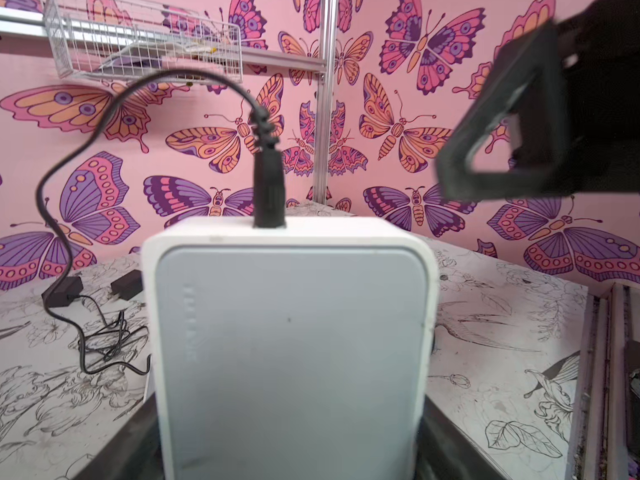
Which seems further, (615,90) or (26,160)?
(26,160)

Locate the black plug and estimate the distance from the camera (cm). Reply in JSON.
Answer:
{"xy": [269, 192], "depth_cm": 6.6}

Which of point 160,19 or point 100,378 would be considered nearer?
point 100,378

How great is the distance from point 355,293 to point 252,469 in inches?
2.06

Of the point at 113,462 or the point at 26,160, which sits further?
the point at 26,160

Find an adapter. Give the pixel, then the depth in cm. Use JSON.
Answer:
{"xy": [60, 290], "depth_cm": 40.4}

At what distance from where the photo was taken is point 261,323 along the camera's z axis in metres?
0.066

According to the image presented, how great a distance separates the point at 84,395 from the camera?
29.1 centimetres

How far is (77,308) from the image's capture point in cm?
41.1

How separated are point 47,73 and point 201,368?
62.6 centimetres

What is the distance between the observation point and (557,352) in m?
0.427

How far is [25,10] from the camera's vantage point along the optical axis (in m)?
0.384

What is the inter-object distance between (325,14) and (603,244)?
83.1cm

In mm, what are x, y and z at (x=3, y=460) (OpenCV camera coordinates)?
(-289, 190, 229)

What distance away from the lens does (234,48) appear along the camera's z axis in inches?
19.15

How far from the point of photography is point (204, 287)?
63mm

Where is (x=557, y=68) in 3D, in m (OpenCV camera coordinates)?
(0.093, -0.063, 0.122)

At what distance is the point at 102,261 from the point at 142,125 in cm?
27.8

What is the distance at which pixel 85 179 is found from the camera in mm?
495
